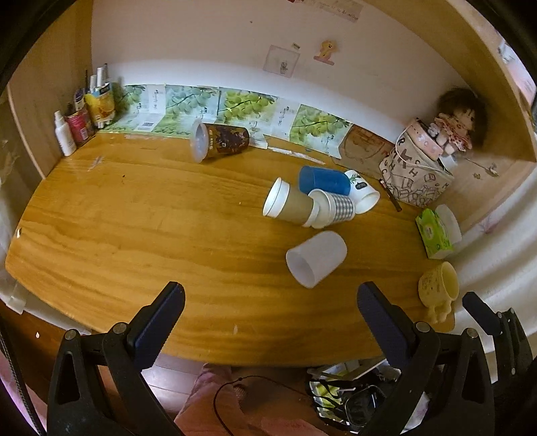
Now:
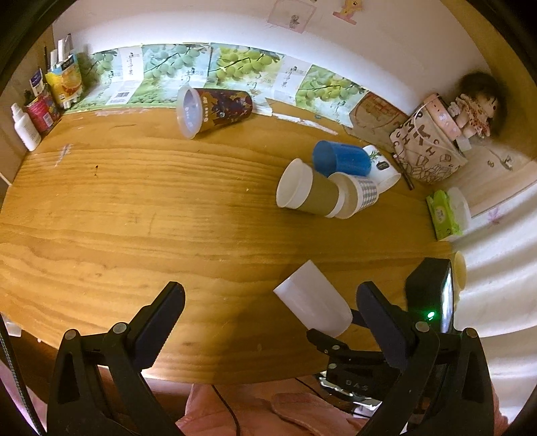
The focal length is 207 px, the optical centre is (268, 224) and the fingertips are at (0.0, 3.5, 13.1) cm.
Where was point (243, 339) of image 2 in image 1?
[222, 320]
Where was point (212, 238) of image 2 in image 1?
[208, 236]
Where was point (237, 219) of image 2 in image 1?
[229, 224]
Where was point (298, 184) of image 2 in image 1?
[277, 197]
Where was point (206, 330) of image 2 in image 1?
[191, 307]
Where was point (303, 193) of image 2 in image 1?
[280, 203]
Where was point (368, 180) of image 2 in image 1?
[344, 196]
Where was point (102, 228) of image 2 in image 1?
[122, 220]
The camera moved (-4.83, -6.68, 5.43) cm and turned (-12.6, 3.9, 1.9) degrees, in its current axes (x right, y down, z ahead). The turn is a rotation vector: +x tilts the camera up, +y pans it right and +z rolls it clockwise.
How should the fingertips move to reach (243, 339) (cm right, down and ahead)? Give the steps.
In image 1: (222, 320)
Lens distortion: too large to triangulate
Depth ~ 22.6 cm
Right of the camera ~ -3.2 cm
Down from the camera ~ 14.3 cm
From the fingertips = (right, down, depth) - fingertips = (-3.2, 14.3, 22.6) - (0.0, 3.5, 13.1) = (-3.2, 10.8, 9.5) cm
Would the fingertips close on that exact spot? no
